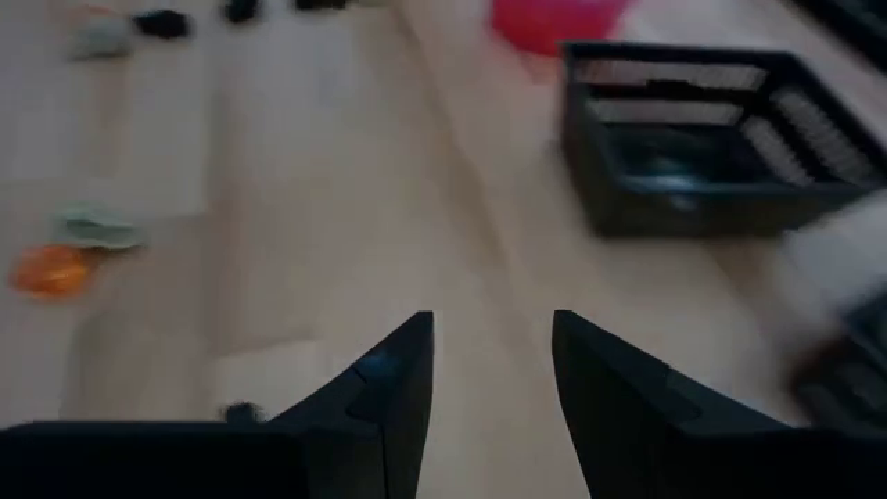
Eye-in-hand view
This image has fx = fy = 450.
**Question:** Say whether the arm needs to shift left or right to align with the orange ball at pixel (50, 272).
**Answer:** Left

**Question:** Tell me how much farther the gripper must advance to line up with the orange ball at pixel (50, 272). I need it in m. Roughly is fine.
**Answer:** 0.07 metres

